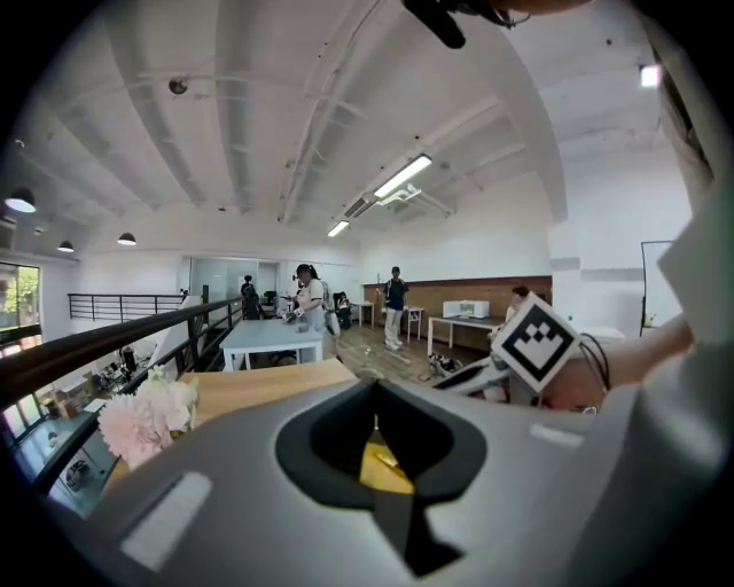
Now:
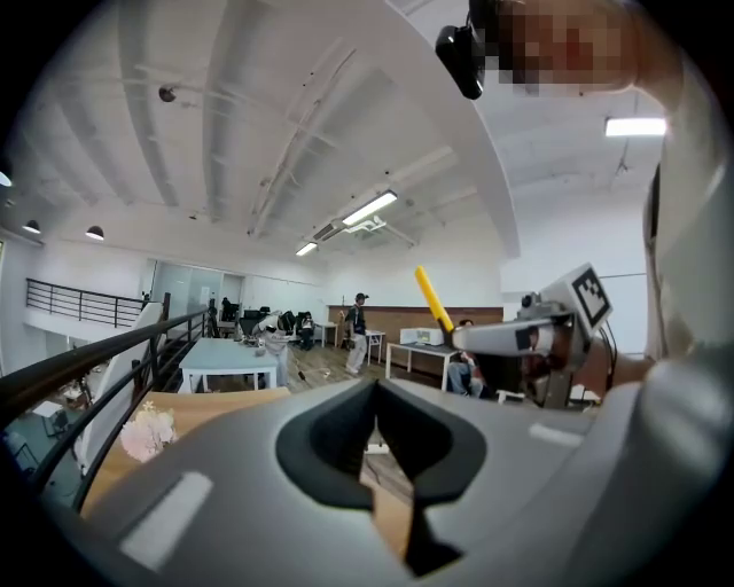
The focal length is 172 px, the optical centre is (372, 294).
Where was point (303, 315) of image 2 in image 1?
[338, 296]
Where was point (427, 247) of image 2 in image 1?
[465, 215]
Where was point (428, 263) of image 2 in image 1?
[467, 232]
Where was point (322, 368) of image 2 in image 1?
[362, 345]
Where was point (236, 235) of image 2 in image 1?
[267, 223]
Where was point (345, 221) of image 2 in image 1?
[377, 193]
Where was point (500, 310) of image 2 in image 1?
[549, 278]
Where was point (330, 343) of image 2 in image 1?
[367, 322]
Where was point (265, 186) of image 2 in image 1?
[290, 167]
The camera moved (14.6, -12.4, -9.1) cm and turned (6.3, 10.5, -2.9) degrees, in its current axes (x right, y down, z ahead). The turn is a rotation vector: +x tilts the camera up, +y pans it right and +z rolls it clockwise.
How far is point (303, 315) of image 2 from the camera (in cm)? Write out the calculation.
Same point in image 1: (338, 296)
Lens distortion: small
Without the rotation = (338, 296) rotated by (-6.3, -10.5, 2.9) degrees = (303, 313)
Shift in y = 313 − 315 = -2 px, too small to triangulate
Depth ≈ 526.7 cm
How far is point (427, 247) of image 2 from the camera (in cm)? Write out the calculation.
Same point in image 1: (465, 215)
Lens distortion: too large to triangulate
Depth ≈ 356.2 cm
